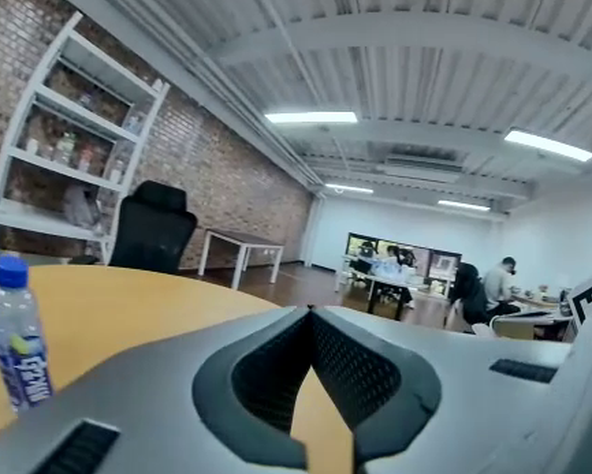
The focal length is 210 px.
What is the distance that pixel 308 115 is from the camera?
6.374 feet

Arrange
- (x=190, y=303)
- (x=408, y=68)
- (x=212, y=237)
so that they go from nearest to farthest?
(x=190, y=303)
(x=408, y=68)
(x=212, y=237)

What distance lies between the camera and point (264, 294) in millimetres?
2930

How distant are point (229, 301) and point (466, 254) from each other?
18.210 ft

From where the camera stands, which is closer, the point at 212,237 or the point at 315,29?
the point at 315,29

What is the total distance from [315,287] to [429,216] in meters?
3.279

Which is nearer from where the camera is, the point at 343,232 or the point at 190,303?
the point at 190,303

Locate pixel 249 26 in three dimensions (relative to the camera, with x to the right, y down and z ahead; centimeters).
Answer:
(-50.5, -201.3, 137.1)

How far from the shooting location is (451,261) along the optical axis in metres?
4.714

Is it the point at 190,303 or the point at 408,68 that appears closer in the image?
the point at 190,303

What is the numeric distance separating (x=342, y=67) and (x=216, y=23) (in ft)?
4.696

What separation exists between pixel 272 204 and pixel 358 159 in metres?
2.089

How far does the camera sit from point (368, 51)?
138.3 cm

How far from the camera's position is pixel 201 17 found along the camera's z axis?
1.280m

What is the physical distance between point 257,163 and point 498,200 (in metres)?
5.645

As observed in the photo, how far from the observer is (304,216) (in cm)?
587.2

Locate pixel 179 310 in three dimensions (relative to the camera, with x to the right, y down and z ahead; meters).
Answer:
(-0.347, 0.231, 0.587)

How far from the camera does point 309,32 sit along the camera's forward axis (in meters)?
1.202

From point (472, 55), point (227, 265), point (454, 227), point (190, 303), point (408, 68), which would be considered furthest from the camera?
point (454, 227)

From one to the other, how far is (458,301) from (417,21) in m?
2.946

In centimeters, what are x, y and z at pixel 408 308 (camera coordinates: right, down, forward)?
(205.8, 140.0, 358.0)

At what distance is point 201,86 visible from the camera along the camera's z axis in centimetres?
207.0

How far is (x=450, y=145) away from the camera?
2.113 m
